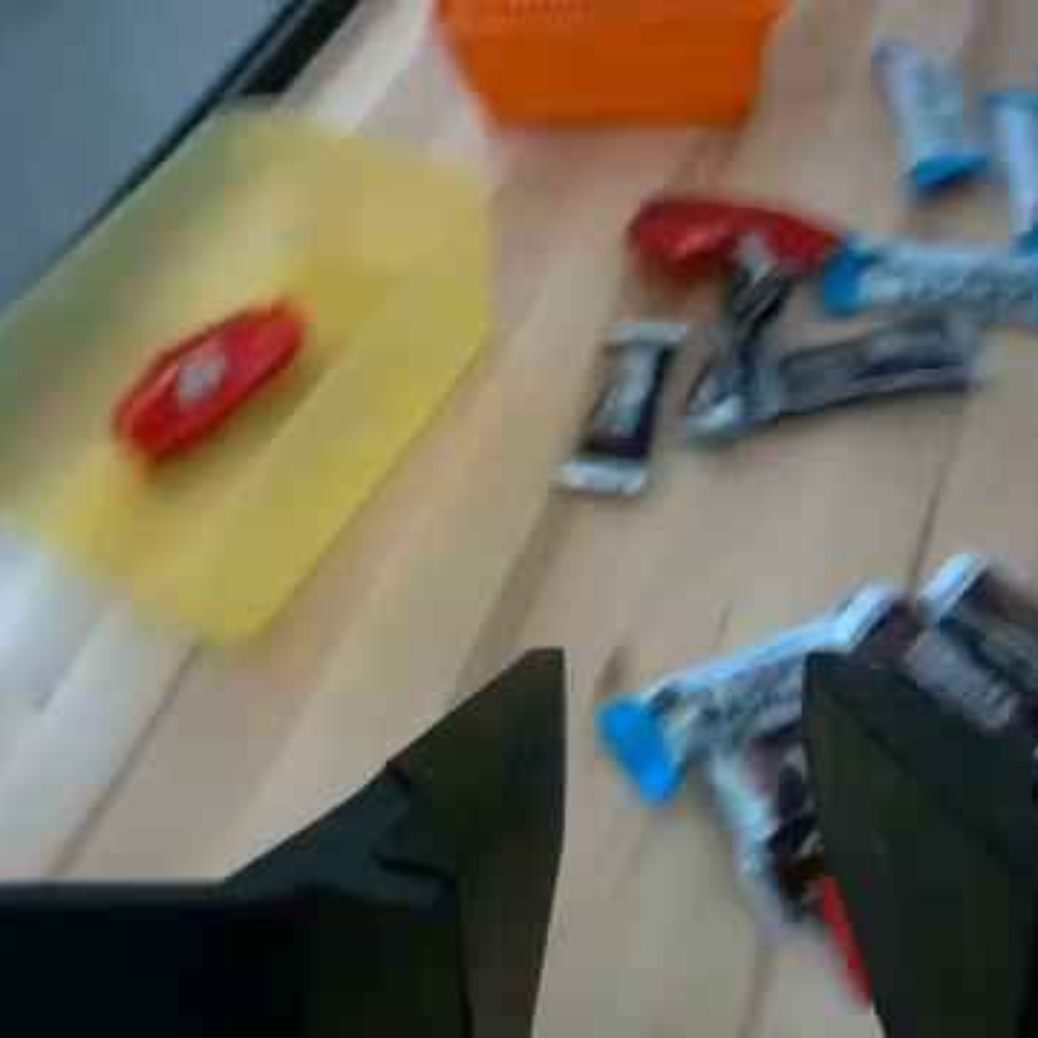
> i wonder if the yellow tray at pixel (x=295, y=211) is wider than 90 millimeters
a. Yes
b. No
a.
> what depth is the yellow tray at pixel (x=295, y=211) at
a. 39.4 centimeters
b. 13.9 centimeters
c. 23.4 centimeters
a.
